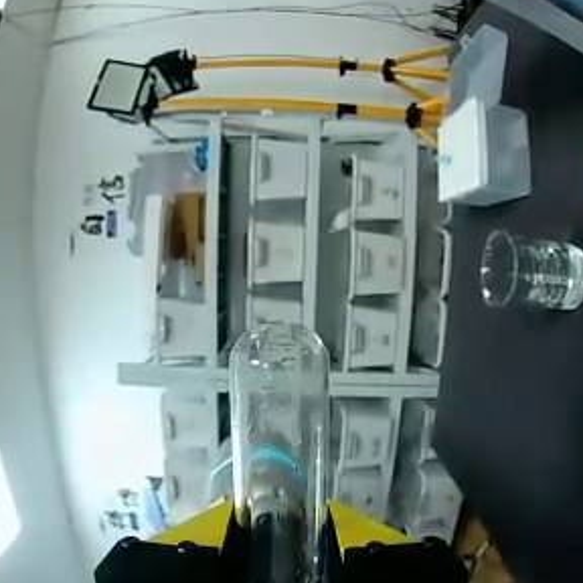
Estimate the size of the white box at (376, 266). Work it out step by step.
Real span ≈ 25.2 cm
Opposite edges: (376, 233), (376, 294)
Apparent span = 294 − 233 = 61 px
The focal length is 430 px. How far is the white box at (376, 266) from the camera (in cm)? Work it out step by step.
Depth = focal length × real span ÷ apparent span = 430 × 25.2 ÷ 61 = 177.6 cm
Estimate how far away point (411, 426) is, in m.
2.095
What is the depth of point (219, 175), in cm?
171.9
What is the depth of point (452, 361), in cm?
62.9
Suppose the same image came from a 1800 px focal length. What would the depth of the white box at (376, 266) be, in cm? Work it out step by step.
Depth = focal length × real span ÷ apparent span = 1800 × 25.2 ÷ 61 = 743.6 cm
